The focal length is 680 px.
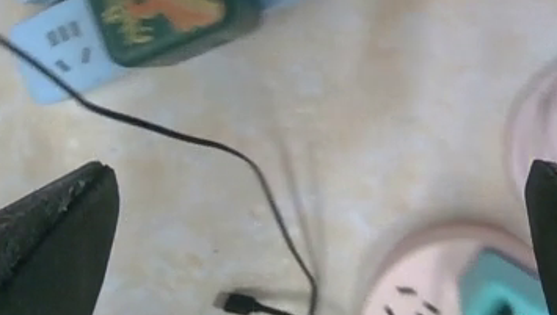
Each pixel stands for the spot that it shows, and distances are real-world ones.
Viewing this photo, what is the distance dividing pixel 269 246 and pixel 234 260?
0.80 inches

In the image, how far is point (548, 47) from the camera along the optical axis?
1.037 ft

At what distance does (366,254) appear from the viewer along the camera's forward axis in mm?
352

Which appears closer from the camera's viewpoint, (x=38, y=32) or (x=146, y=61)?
(x=146, y=61)

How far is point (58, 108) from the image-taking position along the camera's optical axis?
0.376m

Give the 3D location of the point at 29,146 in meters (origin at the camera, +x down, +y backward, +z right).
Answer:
(-0.007, -0.383, -0.134)

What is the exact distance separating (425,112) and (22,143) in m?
0.218

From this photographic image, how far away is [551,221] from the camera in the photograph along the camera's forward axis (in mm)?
131

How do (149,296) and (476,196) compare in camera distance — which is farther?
(149,296)

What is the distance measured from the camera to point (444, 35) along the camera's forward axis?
32.6cm

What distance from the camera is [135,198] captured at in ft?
1.229

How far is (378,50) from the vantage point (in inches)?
13.16

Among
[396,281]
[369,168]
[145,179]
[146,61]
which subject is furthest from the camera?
[145,179]

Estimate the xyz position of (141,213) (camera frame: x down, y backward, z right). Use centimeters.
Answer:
(2.9, -37.5, -7.2)

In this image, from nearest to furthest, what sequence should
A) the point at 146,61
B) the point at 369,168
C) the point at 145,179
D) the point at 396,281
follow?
the point at 146,61 < the point at 396,281 < the point at 369,168 < the point at 145,179

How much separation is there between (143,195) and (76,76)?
7.3 centimetres

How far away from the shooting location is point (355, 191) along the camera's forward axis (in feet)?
1.143

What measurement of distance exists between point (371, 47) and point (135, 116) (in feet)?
0.426

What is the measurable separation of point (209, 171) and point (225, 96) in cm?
4.1

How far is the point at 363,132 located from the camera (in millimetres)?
342

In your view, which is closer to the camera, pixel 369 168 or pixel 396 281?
pixel 396 281

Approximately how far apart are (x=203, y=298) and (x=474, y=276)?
15.3 centimetres

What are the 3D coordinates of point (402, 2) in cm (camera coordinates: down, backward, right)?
(-7.7, -32.8, 6.2)
